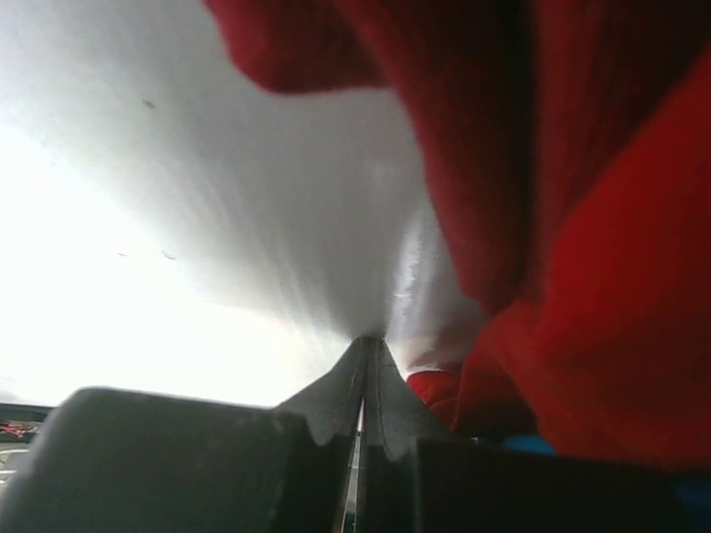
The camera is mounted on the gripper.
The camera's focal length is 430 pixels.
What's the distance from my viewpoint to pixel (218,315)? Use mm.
136 mm
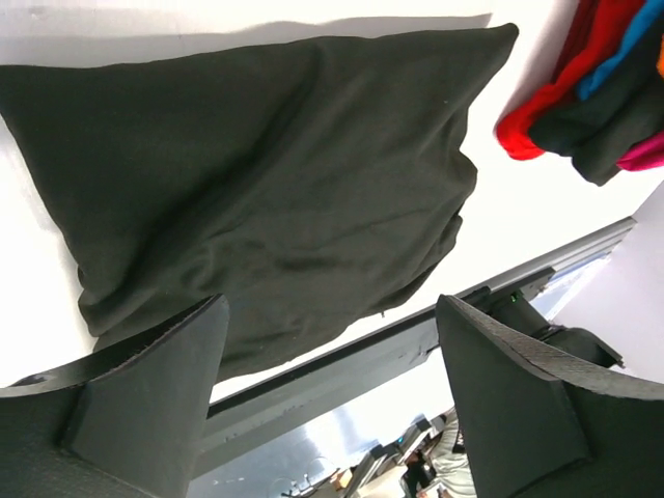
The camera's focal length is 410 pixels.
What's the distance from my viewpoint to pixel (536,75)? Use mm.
258 mm
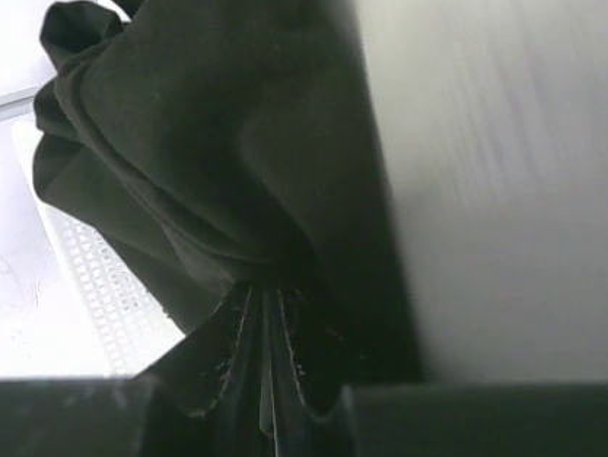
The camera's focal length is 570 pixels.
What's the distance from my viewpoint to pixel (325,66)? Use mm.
111 mm
